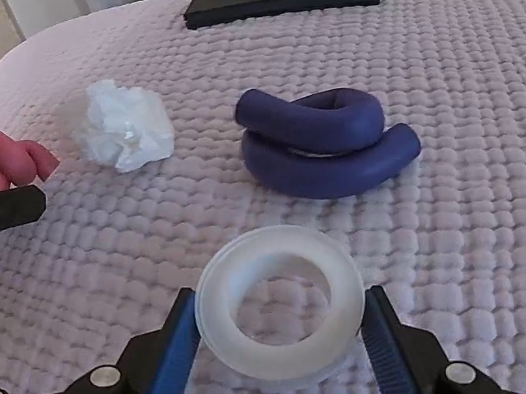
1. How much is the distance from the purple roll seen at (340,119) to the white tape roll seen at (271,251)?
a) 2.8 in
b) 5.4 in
a
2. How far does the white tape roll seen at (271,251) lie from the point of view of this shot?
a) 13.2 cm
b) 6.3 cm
a
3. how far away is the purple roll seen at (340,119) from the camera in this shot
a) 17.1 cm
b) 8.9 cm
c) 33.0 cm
a
